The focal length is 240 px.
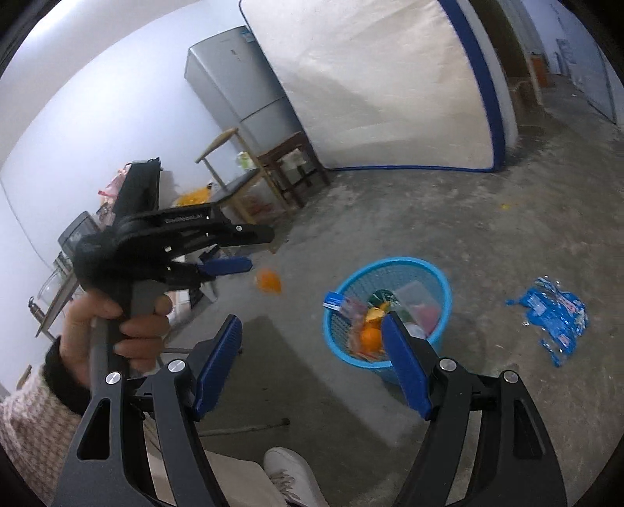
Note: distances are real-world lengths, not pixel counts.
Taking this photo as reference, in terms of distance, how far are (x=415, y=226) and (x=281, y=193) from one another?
936mm

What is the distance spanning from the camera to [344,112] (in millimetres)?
1310

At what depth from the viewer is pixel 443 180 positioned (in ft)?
3.208

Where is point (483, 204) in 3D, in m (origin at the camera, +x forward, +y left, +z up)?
(0.727, -0.663, 0.204)

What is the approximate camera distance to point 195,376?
64 millimetres

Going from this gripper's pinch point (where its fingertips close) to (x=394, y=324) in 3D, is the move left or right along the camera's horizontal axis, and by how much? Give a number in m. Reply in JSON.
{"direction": "right", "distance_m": 0.038}

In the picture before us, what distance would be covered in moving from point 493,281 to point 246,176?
1.315 meters

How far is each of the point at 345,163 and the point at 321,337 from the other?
1329 millimetres

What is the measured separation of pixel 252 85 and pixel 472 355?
2.194 meters

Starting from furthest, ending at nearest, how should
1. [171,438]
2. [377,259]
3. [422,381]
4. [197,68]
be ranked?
[197,68], [377,259], [422,381], [171,438]

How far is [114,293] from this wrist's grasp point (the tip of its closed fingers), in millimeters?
150

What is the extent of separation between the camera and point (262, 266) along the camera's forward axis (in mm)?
1281

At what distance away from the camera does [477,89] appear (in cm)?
61.0

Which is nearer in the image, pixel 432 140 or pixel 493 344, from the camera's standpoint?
pixel 493 344

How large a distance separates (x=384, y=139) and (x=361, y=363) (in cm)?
125.9

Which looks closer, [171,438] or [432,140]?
[171,438]

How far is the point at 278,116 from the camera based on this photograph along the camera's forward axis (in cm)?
178.8

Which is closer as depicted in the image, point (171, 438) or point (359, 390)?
point (171, 438)

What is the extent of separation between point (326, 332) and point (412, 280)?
21.1 centimetres

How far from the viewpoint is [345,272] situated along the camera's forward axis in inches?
35.05

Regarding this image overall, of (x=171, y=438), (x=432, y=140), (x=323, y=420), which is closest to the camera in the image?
(x=171, y=438)

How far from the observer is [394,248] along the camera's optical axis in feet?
2.752

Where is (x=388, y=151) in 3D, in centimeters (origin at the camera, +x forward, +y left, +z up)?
(125.5, -46.0, 62.2)

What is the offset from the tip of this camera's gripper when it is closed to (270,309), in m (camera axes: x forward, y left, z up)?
(0.836, 0.161, -0.175)

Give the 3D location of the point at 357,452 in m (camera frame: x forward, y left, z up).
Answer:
(0.394, -0.106, -0.433)

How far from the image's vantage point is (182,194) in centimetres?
213.7

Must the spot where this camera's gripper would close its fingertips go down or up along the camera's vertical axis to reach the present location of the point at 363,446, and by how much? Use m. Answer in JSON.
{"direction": "down", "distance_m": 0.383}
